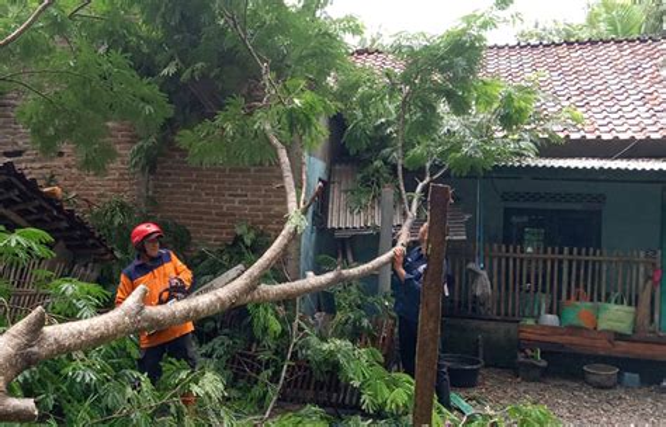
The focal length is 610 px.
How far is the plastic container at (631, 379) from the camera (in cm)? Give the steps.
Edge pixels: (620, 379), (640, 379)
Actual size ≈ 23.6 cm
Apparent size = 640 - 620 = 20 px
Depth = focal length * actual size / apparent size = 610 * 23.6 / 20 = 719.8 cm
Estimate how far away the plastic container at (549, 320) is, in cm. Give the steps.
Edge pixels: (538, 319), (559, 321)
Actual size ≈ 25.8 cm
Apparent size = sqrt((559 - 538)^2 + (321 - 319)^2) = 21 px
Depth = focal length * actual size / apparent size = 610 * 25.8 / 21 = 749.4 cm
